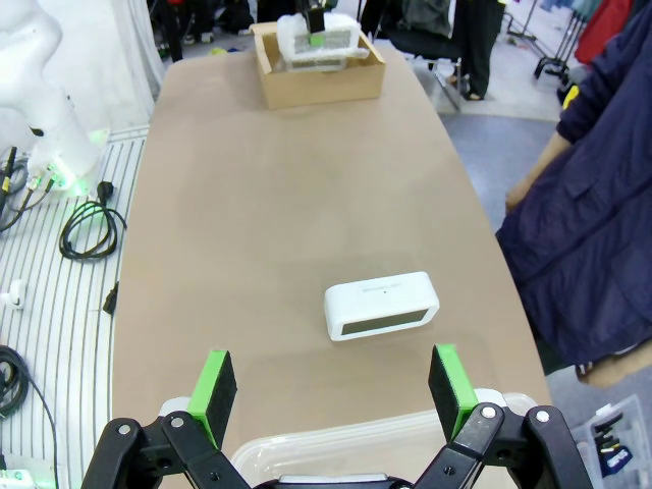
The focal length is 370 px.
pixel (524,115) range from camera ... 225 cm
depth to pixel (115,371) ... 43 cm
pixel (460,231) camera range ... 57 cm
depth of the unwrapped clock at (383,306) ... 42 cm
